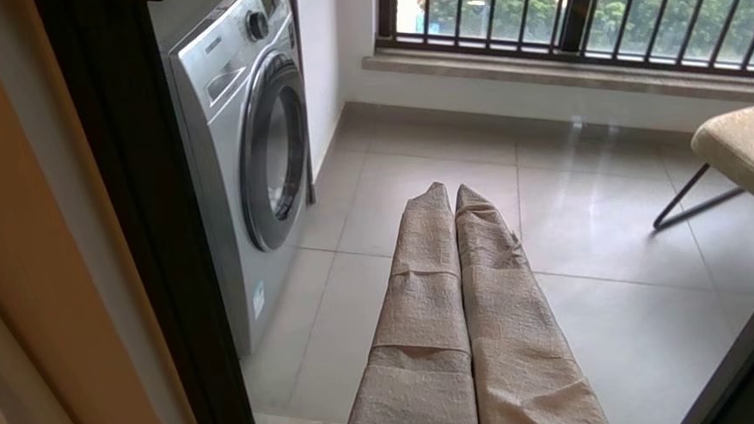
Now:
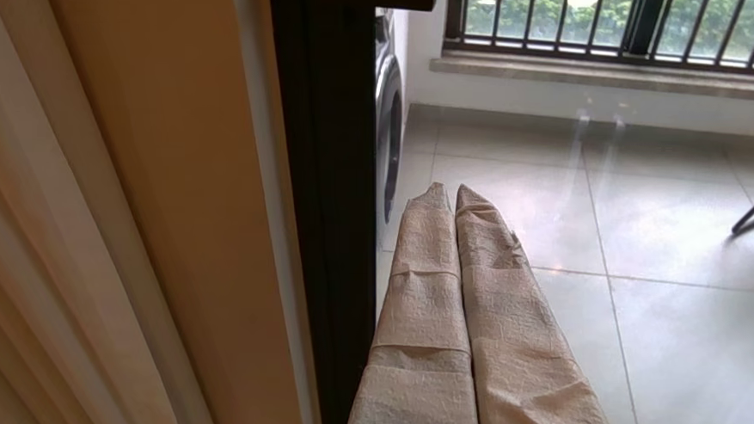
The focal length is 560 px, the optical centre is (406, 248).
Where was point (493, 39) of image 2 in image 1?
[424, 36]
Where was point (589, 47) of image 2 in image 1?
[520, 44]
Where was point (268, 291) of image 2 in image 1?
[83, 283]
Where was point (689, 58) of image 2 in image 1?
[618, 54]
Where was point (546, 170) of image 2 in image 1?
[474, 168]
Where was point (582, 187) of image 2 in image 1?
[511, 183]
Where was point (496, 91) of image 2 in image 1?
[429, 89]
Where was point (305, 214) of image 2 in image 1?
[123, 206]
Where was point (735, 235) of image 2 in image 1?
[657, 230]
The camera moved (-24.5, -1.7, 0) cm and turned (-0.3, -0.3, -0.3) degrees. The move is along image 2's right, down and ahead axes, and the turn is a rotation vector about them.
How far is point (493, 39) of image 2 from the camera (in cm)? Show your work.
Same point in image 1: (424, 36)
Lens distortion: small
Without the rotation = (424, 36) rotated by (0.3, 0.3, 0.3) degrees = (428, 33)
Shift in x = 428 - 493 = -65 px
Pixels from centre = 428 - 406 = 22 px
Depth = (focal length * move right - pixels from centre * move ahead) / shift = (560 * (-24.5) - 22 * 0) / (-65) = (-13720 - 0) / (-65) = -13720 / (-65) = 211.1 cm
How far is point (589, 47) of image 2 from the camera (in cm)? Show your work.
Same point in image 1: (520, 44)
Lens distortion: small
Without the rotation = (520, 44) rotated by (0.3, 0.3, 0.3) degrees = (524, 41)
Shift in x = 524 - 589 = -65 px
Pixels from centre = 524 - 406 = 118 px
Depth = (focal length * move right - pixels from centre * move ahead) / shift = (560 * (-24.5) - 118 * 0) / (-65) = (-13720 - 0) / (-65) = -13720 / (-65) = 211.1 cm
